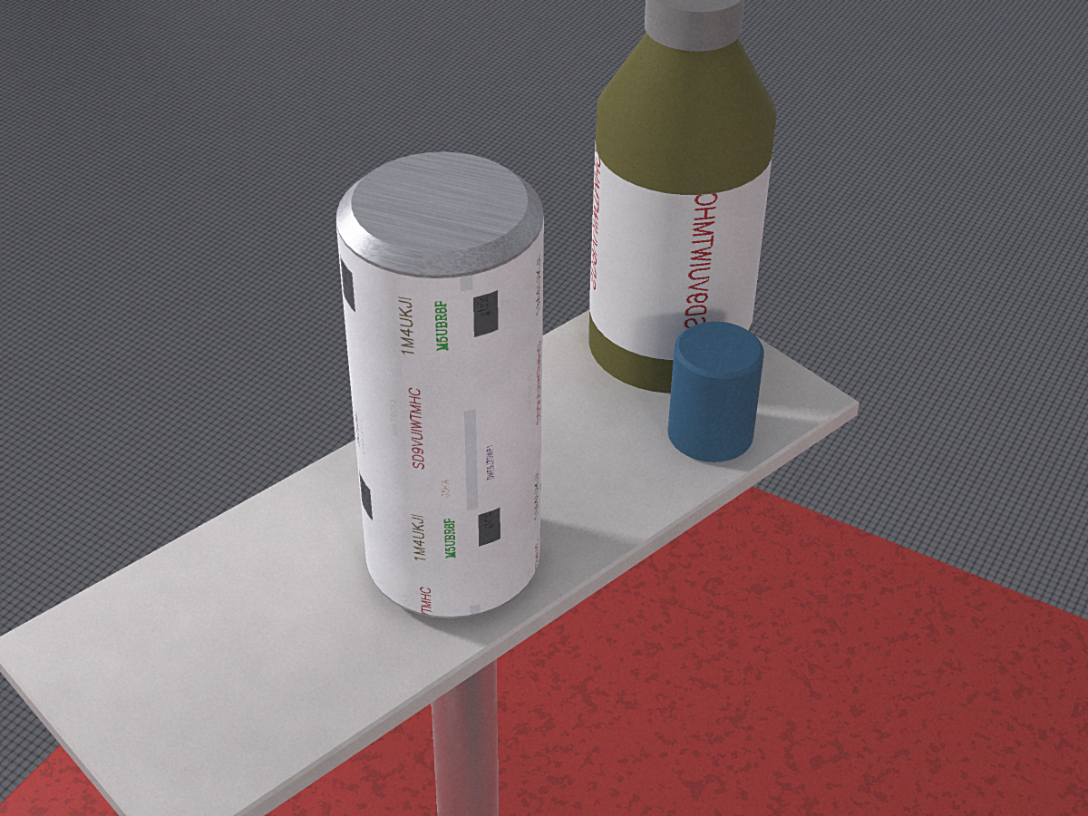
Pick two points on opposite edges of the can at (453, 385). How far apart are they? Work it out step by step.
Real span ≈ 5.1 cm
Endpoints: (351, 385), (541, 385)
Apparent span = 541 − 351 = 190 px
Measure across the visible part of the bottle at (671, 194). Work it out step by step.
Real span ≈ 5.6 cm
Endpoints: (594, 191), (766, 199)
Apparent span = √((766 − 594)² + (199 − 191)²) = 172 px
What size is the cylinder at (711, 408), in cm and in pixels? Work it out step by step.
Real span ≈ 4.6 cm
Endpoints: (705, 460), (722, 322)
Apparent span = √((722 − 705)² + (460 − 322)²) = 139 px
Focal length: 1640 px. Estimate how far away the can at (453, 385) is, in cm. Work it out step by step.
Distance = focal length × real span ÷ apparent span = 1640 × 5.1 ÷ 190 = 44.0 cm
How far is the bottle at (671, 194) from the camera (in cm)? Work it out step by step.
Distance = focal length × real span ÷ apparent span = 1640 × 5.6 ÷ 172 = 53.4 cm
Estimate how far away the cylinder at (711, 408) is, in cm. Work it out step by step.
Distance = focal length × real span ÷ apparent span = 1640 × 4.6 ÷ 139 = 54.3 cm
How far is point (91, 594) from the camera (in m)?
0.496
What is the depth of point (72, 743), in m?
0.455
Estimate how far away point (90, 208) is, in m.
2.309
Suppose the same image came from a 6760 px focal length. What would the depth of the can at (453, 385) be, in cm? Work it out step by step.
Distance = focal length × real span ÷ apparent span = 6760 × 5.1 ÷ 190 = 181.5 cm
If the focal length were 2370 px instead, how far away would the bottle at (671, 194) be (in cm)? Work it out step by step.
Distance = focal length × real span ÷ apparent span = 2370 × 5.6 ÷ 172 = 77.2 cm
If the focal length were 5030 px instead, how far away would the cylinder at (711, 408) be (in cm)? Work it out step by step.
Distance = focal length × real span ÷ apparent span = 5030 × 4.6 ÷ 139 = 166.5 cm
